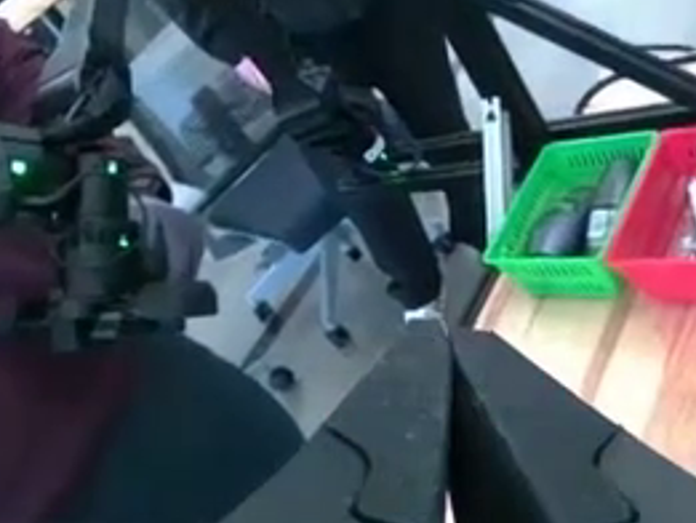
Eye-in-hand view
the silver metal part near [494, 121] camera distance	823 mm.
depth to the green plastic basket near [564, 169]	788 mm.
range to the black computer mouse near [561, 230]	734 mm.
